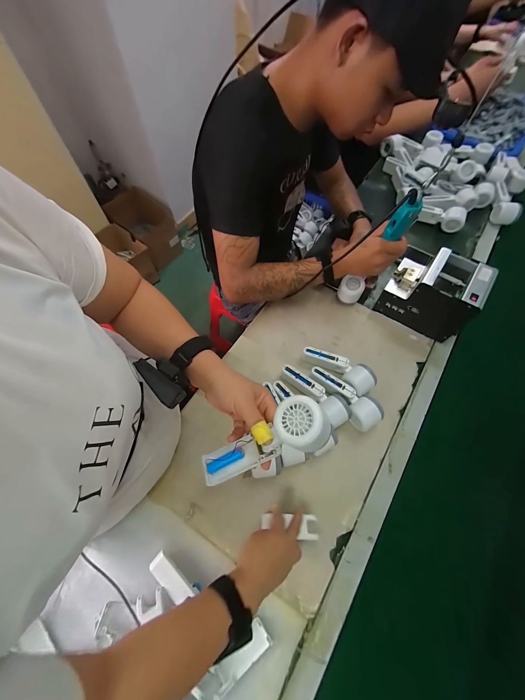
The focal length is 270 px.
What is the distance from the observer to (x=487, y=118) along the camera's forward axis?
0.94 m

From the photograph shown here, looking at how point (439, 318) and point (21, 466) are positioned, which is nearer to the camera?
point (21, 466)

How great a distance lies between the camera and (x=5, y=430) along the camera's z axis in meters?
0.17

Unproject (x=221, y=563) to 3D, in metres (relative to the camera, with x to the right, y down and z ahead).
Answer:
(-0.070, 0.366, 0.462)

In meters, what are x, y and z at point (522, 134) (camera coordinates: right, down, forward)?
(0.882, -0.731, 0.918)

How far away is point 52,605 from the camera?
43.2 centimetres

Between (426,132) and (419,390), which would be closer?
(419,390)

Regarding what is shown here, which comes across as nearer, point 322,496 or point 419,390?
point 322,496

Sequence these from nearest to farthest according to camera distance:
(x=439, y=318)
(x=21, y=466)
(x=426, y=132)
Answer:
1. (x=21, y=466)
2. (x=439, y=318)
3. (x=426, y=132)

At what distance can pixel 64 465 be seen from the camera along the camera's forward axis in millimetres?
209

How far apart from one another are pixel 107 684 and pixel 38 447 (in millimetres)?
237

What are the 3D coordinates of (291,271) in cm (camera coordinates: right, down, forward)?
(6.4, -17.5, 59.8)

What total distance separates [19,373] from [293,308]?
582 millimetres

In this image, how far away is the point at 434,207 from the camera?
779 mm

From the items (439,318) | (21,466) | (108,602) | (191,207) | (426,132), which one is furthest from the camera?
(191,207)

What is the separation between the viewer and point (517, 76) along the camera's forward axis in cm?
113.5

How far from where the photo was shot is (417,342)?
0.65 meters

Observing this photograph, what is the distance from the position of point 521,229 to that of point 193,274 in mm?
1531

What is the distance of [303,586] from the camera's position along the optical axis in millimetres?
457

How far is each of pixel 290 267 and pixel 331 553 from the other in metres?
0.56

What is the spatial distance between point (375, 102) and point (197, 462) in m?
0.73

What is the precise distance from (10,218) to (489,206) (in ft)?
3.63

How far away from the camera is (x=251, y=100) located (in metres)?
0.49
